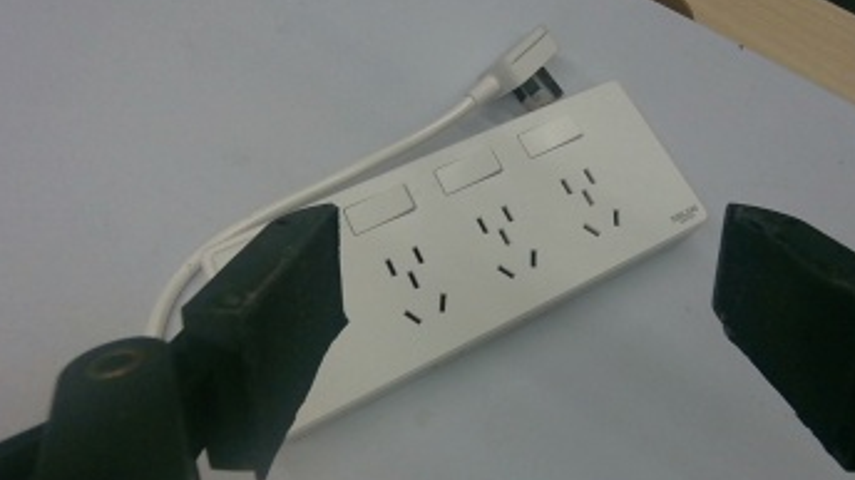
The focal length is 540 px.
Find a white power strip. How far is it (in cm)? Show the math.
Position in the image: (485, 230)
Edge pixels: (417, 162), (501, 328)
Span in pixels = sqrt((501 - 417)**2 + (328 - 162)**2) = 186 px
True span ~ 8.3 cm
Distance = focal length * true span / span in pixels = 540 * 8.3 / 186 = 24.1 cm
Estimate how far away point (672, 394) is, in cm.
24.4
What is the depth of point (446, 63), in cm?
30.0
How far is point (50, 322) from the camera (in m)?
0.235
